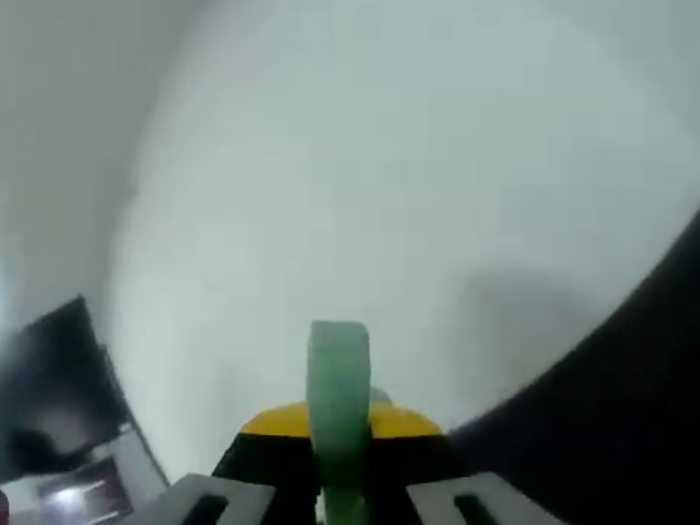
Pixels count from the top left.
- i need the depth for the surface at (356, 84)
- 61.2 centimeters, roughly.
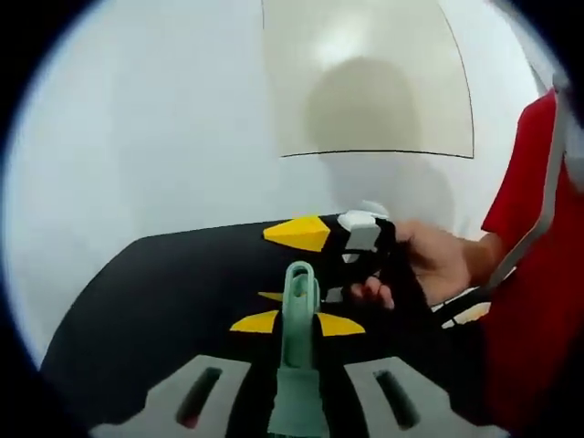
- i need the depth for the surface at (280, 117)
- 38.1 centimeters, roughly.
